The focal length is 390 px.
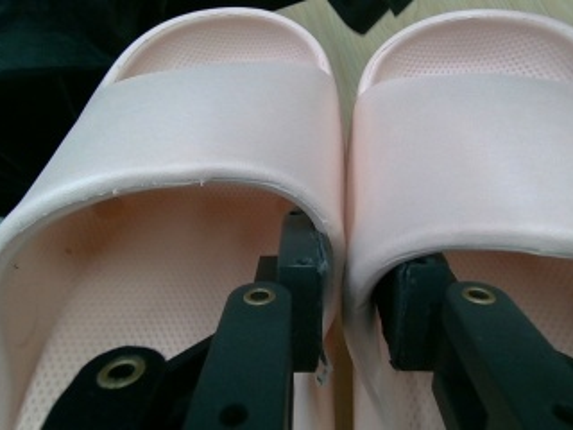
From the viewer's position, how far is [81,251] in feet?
0.45

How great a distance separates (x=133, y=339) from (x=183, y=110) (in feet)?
0.25

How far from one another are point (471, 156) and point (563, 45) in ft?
0.37

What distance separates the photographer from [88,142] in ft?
0.31

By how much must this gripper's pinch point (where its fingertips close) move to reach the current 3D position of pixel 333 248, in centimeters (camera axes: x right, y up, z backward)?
(-0.6, -0.1, 2.3)

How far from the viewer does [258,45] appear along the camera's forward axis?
179 millimetres

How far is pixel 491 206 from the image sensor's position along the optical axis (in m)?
0.07

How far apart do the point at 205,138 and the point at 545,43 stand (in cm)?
14.7

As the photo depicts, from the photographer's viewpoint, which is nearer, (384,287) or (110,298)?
(384,287)

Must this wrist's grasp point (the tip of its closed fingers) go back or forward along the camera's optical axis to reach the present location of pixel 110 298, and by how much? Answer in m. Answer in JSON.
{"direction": "forward", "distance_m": 0.030}

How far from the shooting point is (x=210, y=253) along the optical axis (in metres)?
0.16

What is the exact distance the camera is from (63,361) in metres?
0.12

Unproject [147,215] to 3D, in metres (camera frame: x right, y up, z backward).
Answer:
(-0.056, 0.000, -0.163)

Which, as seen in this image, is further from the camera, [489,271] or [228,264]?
[228,264]

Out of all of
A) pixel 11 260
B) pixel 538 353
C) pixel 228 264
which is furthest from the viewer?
pixel 228 264

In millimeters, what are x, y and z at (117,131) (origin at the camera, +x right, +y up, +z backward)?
(-40, 20, -96)

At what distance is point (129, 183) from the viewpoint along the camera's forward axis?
0.276ft

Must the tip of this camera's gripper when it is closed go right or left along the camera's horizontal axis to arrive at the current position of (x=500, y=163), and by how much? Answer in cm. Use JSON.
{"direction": "right", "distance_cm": 2.8}

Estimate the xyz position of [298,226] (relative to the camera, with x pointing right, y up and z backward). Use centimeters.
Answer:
(0.3, -0.3, -8.9)

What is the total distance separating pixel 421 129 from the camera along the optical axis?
3.73 inches

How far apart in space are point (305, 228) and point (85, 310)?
0.09 m

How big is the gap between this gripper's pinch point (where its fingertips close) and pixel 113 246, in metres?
0.09

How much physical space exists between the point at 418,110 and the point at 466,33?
2.77 inches

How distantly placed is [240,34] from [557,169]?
151mm

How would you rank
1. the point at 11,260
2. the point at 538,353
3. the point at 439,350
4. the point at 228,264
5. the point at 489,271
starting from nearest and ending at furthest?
the point at 538,353 < the point at 439,350 < the point at 11,260 < the point at 489,271 < the point at 228,264

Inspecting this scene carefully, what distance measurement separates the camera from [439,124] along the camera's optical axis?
93 mm

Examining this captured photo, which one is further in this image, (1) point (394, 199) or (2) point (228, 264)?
(2) point (228, 264)
